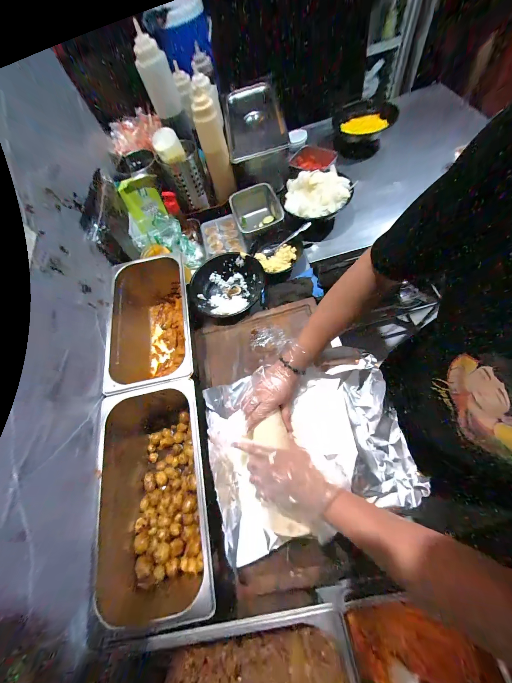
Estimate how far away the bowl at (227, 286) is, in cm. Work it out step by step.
Endpoints: (189, 286), (264, 286)
Physical span ≈ 19.9 cm
Apparent span = 264 − 189 = 75 px
Focal length ≈ 240 px
Distance = focal length × physical span ÷ apparent span = 240 × 19.9 ÷ 75 = 63.7 cm
